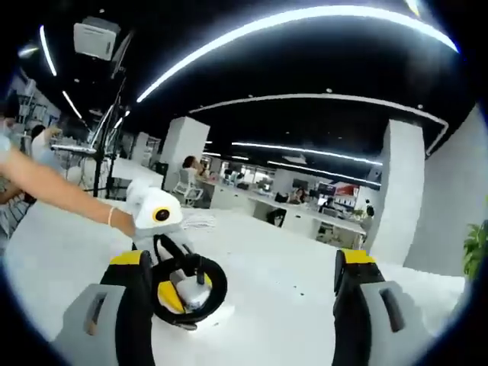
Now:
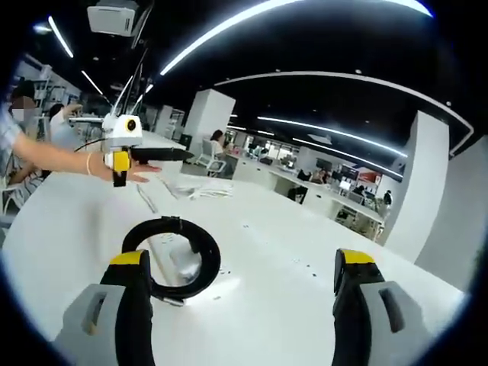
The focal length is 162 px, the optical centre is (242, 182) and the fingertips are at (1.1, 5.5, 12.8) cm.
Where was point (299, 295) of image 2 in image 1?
[292, 313]
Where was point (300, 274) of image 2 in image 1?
[290, 295]
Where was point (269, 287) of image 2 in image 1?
[263, 310]
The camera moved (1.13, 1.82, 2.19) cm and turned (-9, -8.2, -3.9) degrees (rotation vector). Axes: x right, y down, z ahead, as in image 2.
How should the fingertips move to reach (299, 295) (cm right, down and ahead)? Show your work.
Match in image 1: (292, 313)
Lens distortion: too large to triangulate
Depth by eye ≈ 21.9 cm
Right of the camera ≈ 10.0 cm
Down from the camera ≈ 19.8 cm
Offset = (right, down, depth) − fingertips = (10.0, 19.8, 21.9) − (1.1, 5.5, 12.8) = (8.9, 14.3, 9.1) cm
Is that point where the fingertips would close? no
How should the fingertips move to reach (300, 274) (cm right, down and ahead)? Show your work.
Match in image 1: (290, 295)
Lens distortion: too large to triangulate
Depth by eye ≈ 27.9 cm
Right of the camera ≈ 12.0 cm
Down from the camera ≈ 19.1 cm
Offset = (right, down, depth) − fingertips = (12.0, 19.1, 27.9) − (1.1, 5.5, 12.8) = (10.9, 13.6, 15.1) cm
Is that point where the fingertips would close? no
